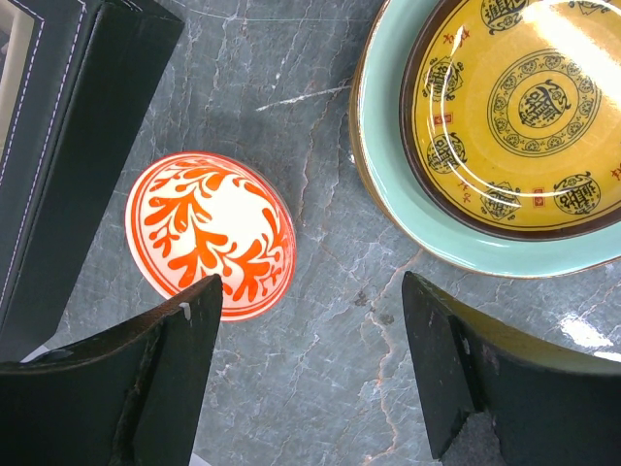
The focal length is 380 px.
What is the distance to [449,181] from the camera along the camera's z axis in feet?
0.723

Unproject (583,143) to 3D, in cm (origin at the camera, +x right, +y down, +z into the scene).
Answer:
(14.5, -5.0, 20.5)

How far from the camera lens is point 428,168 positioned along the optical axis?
0.713 feet

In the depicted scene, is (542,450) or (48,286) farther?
(48,286)

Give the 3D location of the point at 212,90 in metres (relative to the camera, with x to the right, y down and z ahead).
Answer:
(-0.072, -0.099, 0.260)

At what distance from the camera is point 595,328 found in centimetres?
27.0

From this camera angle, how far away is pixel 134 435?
3.07 inches

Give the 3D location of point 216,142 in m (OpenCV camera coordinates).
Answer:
(-0.072, -0.066, 0.274)

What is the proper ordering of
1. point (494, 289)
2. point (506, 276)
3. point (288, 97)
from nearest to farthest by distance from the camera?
point (506, 276) < point (288, 97) < point (494, 289)

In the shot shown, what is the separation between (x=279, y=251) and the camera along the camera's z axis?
0.267m

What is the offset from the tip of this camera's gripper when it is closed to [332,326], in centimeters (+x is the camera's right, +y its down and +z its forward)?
(1.5, 5.8, 16.5)

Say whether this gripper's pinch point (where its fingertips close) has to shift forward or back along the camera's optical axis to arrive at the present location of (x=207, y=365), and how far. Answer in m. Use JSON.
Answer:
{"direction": "back", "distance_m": 0.022}

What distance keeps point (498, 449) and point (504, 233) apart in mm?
169

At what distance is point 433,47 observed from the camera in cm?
19.5

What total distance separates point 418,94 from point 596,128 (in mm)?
96

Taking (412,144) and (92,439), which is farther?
(412,144)

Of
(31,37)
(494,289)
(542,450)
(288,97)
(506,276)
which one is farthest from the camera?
(494,289)

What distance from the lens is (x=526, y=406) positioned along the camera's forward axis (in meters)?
0.061

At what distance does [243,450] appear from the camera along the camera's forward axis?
0.399 metres

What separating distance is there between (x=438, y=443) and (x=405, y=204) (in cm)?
14.8

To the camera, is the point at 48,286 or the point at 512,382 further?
the point at 48,286

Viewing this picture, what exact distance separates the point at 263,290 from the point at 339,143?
0.112 m

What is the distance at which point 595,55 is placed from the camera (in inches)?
7.44

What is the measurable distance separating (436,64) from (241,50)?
126 mm

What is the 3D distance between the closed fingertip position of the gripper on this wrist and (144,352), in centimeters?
7.6

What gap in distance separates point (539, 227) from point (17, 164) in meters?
0.305

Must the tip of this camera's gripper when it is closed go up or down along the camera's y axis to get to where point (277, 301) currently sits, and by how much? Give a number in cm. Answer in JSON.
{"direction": "down", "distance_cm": 2.4}
